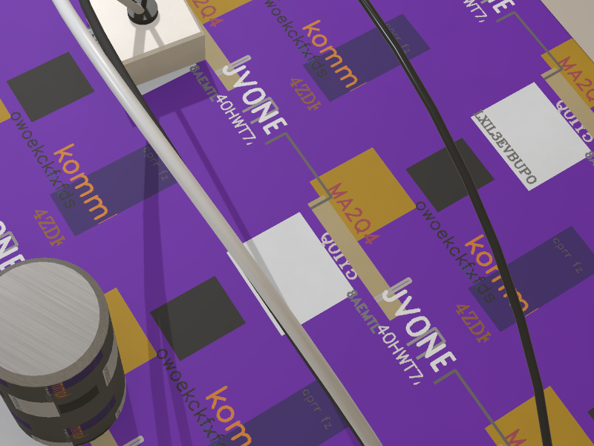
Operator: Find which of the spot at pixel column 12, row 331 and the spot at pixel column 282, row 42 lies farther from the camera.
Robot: the spot at pixel column 282, row 42
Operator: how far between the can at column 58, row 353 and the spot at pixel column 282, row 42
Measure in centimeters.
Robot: 31 cm
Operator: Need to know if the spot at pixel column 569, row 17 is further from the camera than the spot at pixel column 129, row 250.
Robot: yes
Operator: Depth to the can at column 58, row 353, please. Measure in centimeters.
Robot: 55 cm
